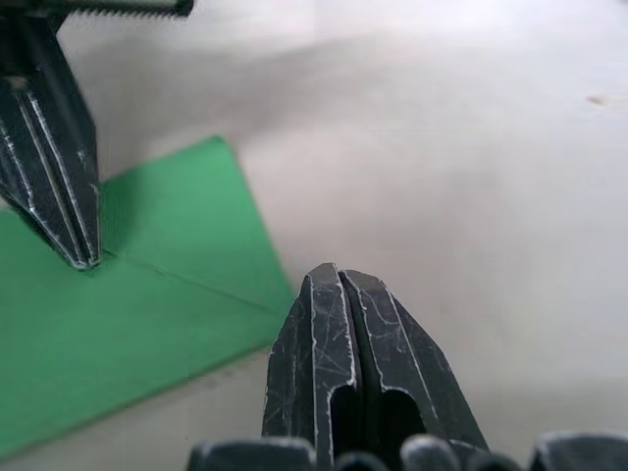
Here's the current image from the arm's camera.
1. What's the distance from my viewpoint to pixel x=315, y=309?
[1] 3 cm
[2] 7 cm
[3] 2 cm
[2] 7 cm
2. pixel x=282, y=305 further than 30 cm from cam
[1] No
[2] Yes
[1] No
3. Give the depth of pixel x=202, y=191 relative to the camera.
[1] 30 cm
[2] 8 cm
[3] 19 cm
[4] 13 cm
[4] 13 cm
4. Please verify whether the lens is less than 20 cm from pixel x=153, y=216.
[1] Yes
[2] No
[1] Yes
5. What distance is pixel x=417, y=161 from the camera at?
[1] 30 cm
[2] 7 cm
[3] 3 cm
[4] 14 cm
[4] 14 cm
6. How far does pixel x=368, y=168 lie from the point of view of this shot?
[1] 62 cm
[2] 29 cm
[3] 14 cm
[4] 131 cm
[3] 14 cm
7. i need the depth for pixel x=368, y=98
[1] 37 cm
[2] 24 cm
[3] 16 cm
[3] 16 cm
